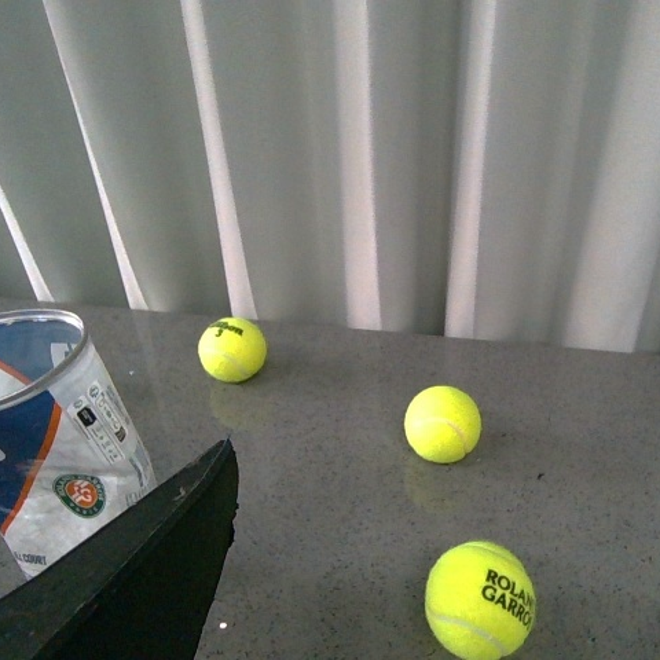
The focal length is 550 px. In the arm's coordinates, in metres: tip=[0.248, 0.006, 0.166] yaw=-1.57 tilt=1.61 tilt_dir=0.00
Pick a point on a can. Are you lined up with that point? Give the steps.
Can: at (62, 464)
Where the gripper would land if lowered vertically: below the image
Gap right in the image ≈ -0.186 m
Gap up in the image ≈ 0.132 m
Image right, in the arm's axes = (cos(yaw), sin(yaw)) = (cos(-1.57), sin(-1.57)) = (0.001, -1.000)
Image up, in the arm's axes = (-sin(yaw), cos(yaw)) = (1.000, 0.001)
Move = gap right × image right + gap up × image up = -0.186 × (0.001, -1.000) + 0.132 × (1.000, 0.001) = (0.132, 0.186) m
New position = tip + move = (0.248, 0.006) + (0.132, 0.186) = (0.380, 0.192) m
Distance to move = √(0.132² + 0.186²) = 0.228 m
Lined up (within 0.02 m)? 0.228 ≥ 0.02, so no
